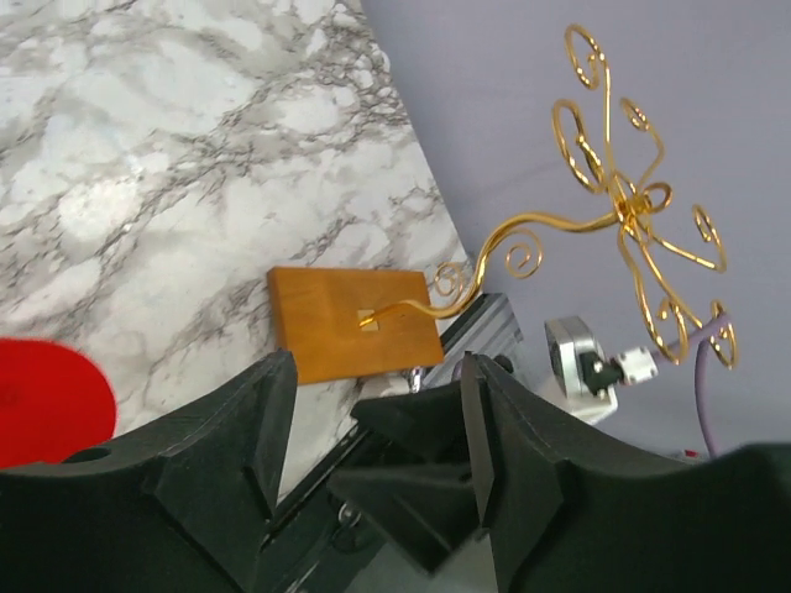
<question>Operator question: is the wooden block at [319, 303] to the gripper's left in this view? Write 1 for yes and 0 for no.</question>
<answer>1</answer>
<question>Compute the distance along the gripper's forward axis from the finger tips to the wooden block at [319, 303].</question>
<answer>24.7 centimeters along the approach axis.</answer>
